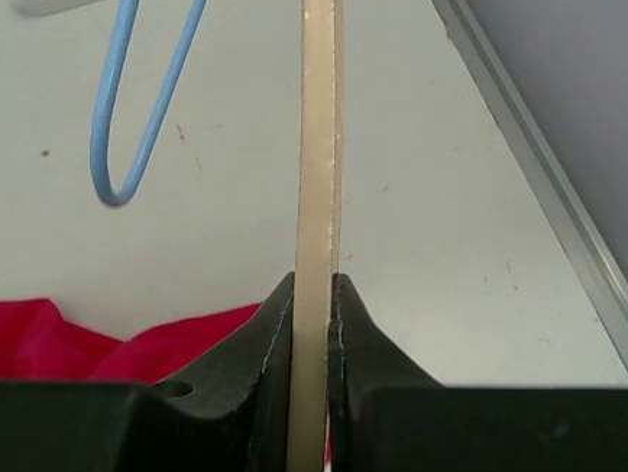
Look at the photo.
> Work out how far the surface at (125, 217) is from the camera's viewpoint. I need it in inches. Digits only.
18.4
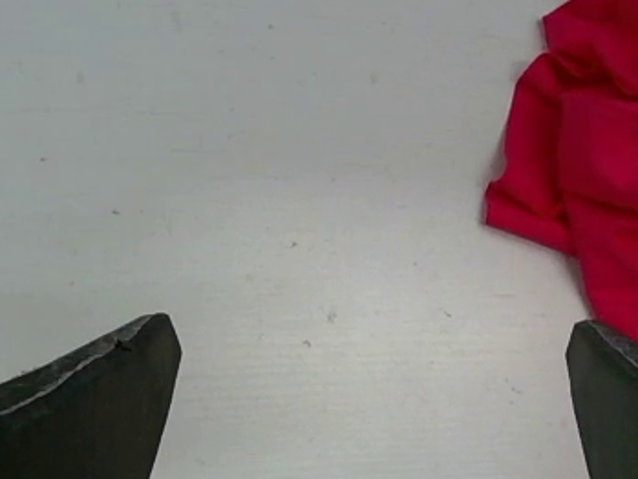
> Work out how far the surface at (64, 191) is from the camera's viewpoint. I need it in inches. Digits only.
15.5
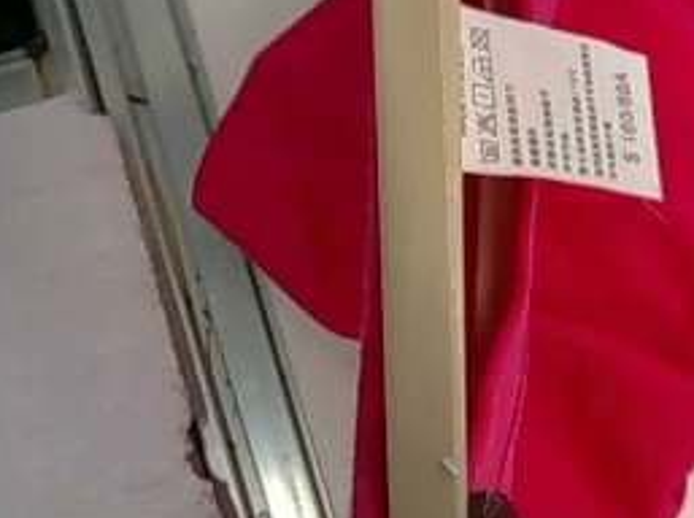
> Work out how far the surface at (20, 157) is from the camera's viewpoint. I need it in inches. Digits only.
18.8
